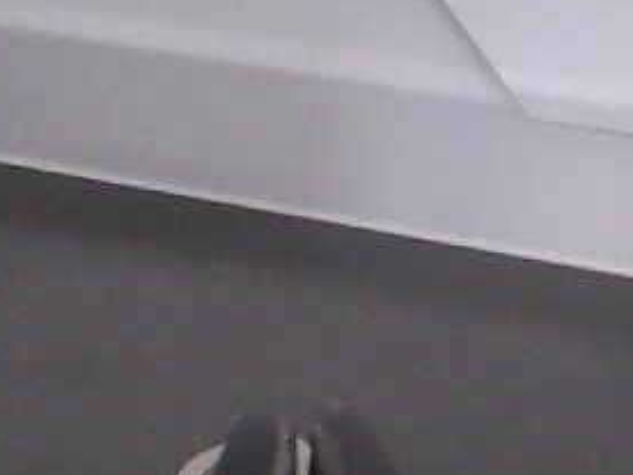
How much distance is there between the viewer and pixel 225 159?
1.02 m

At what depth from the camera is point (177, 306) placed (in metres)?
0.80

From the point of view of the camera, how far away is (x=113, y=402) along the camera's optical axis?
0.67 metres

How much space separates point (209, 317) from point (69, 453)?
0.20 meters

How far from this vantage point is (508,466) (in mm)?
651

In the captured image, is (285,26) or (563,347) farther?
(285,26)

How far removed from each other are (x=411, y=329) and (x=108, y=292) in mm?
219

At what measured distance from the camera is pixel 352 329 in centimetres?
79.9

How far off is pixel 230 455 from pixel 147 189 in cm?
95.7

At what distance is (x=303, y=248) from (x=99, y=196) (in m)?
0.20

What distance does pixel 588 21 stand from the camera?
2.910 ft

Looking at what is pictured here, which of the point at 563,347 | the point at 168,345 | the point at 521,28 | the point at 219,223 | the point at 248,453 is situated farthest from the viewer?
the point at 219,223

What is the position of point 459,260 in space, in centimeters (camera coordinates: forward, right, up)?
(95.5, 12.1, -2.0)

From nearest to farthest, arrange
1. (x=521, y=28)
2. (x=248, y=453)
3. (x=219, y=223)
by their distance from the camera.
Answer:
(x=248, y=453) < (x=521, y=28) < (x=219, y=223)

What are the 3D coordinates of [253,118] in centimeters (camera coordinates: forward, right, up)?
(99.9, -5.6, 10.5)

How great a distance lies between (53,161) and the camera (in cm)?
106.3

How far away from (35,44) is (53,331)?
1.232 ft

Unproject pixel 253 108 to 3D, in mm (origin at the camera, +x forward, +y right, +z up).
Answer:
(996, -55, 113)

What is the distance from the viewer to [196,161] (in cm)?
102.8

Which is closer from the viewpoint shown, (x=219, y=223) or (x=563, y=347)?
(x=563, y=347)

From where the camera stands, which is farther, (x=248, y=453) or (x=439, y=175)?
(x=439, y=175)

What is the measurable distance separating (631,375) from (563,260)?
21.0 centimetres

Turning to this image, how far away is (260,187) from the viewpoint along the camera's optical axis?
102.1cm
